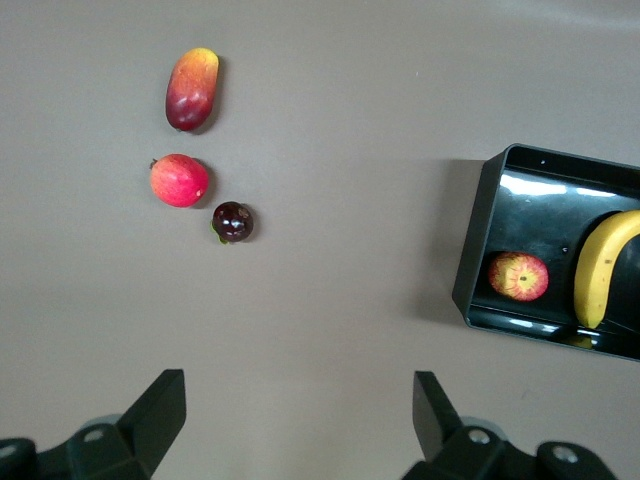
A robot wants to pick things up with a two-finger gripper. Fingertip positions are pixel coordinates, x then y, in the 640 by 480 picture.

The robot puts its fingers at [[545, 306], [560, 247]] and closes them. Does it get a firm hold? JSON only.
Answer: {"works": false, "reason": "misses"}

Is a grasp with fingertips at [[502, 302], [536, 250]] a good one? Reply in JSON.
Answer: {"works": true}

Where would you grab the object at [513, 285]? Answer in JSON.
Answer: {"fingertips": [[501, 300], [528, 247]]}

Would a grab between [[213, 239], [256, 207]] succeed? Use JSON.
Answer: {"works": true}

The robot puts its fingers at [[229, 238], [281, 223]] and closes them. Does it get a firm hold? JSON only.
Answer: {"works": false, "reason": "finger_hits_object"}

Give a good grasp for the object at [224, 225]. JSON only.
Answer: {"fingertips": [[229, 195], [240, 247]]}

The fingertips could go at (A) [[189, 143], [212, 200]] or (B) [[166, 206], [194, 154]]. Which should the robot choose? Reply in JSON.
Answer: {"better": "B", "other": "slips"}

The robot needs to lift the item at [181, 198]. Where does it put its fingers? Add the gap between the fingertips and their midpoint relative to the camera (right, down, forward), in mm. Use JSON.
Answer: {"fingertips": [[178, 211], [183, 150]], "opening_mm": 90, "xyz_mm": [-210, -94, 572]}

